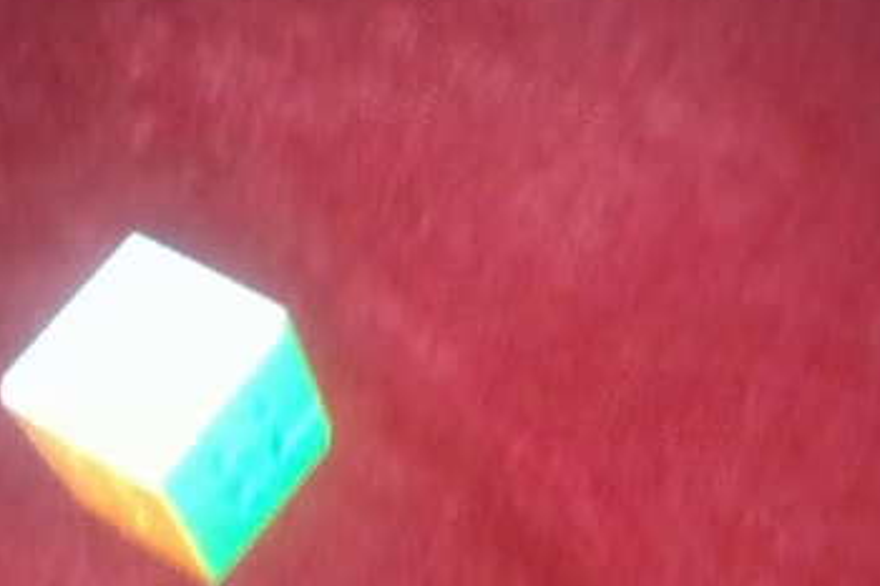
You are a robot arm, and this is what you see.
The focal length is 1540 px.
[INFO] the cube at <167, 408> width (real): 8.0 centimeters.
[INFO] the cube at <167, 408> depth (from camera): 38.7 centimeters.
